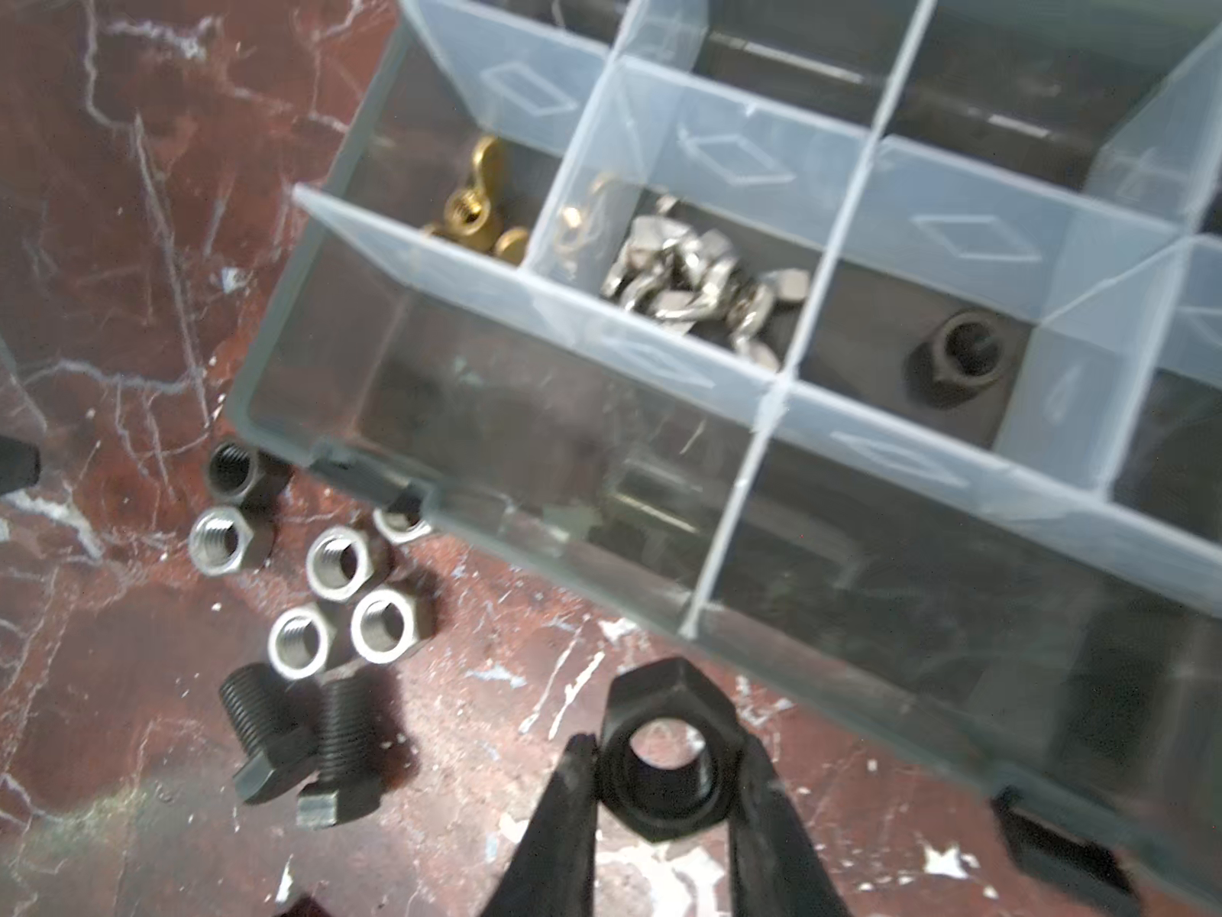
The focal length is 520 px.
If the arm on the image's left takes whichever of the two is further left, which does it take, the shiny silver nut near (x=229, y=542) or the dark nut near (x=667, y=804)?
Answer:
The shiny silver nut
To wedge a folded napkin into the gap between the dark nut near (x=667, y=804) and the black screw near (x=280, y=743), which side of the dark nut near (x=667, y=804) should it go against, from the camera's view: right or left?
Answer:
Left
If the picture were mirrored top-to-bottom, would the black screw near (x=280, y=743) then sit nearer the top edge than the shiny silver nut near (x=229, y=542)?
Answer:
Yes
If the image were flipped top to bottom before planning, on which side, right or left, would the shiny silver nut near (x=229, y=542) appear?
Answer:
Left
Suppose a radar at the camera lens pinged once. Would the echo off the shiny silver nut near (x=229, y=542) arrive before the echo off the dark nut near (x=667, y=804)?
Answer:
No
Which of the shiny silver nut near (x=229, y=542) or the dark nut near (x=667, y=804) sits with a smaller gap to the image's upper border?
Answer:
The shiny silver nut
